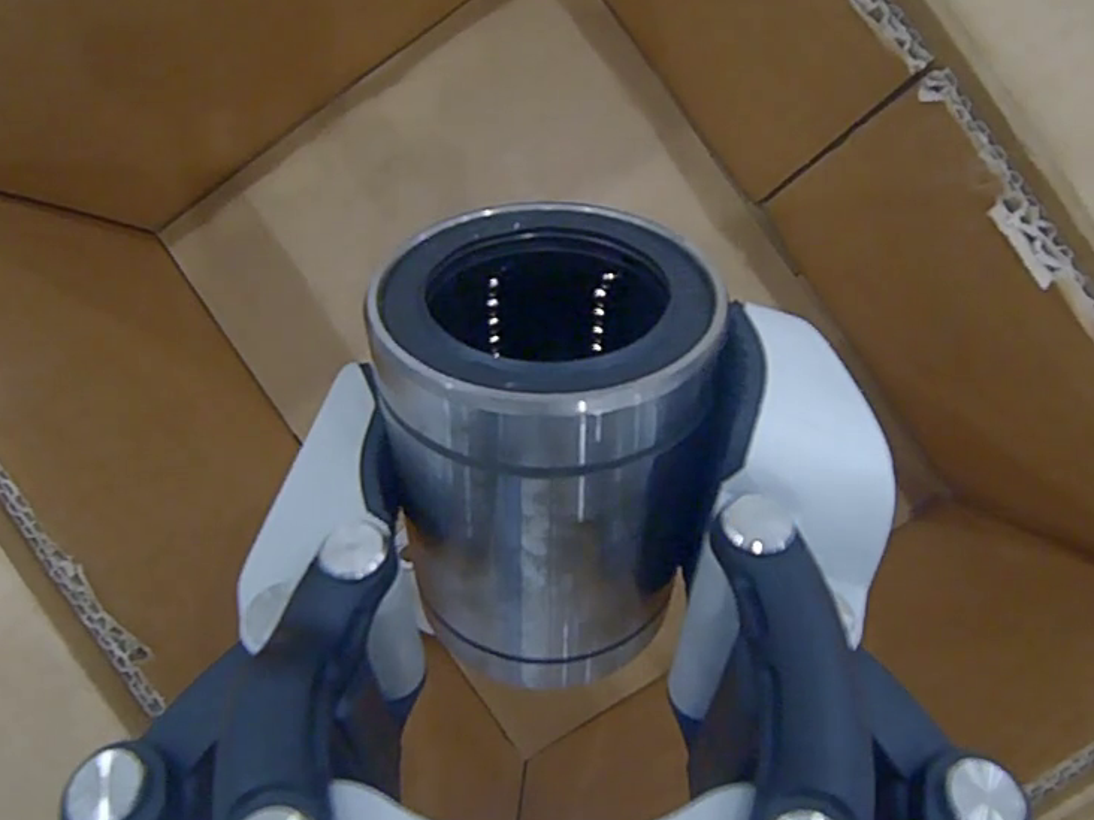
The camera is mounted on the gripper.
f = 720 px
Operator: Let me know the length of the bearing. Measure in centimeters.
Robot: Tip to tip, the bearing measures about 8.0 cm.
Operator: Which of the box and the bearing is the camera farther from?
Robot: Depth comparison of the box and the bearing: the farther is the box.
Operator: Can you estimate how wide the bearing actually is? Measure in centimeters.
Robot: The real width of the bearing is roughly 4.5 cm.
